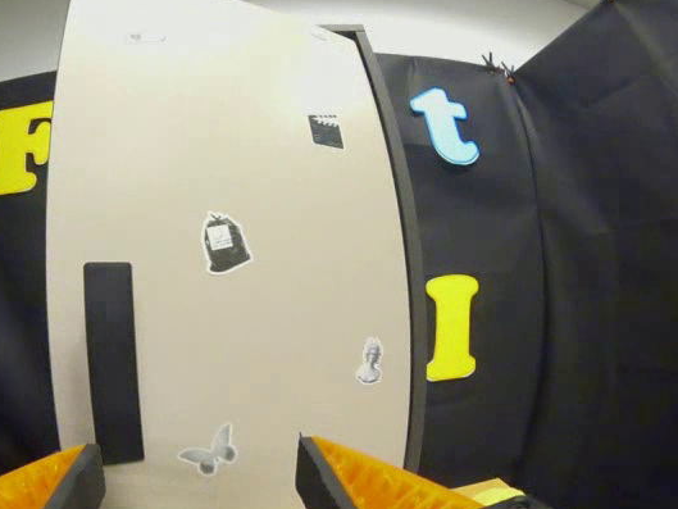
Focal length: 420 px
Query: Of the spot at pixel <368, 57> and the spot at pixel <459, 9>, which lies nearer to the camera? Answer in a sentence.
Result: That would be the spot at pixel <368, 57>.
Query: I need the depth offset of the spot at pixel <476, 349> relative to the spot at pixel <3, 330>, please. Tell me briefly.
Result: Approximately 313 millimetres.
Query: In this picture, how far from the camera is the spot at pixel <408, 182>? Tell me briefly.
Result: Looks like 448 millimetres.
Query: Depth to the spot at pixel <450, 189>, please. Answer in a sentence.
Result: Its depth is about 1090 millimetres.
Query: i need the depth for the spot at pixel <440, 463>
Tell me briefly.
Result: About 984 millimetres from the camera.
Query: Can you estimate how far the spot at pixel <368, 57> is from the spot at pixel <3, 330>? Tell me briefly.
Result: Close to 1014 millimetres.
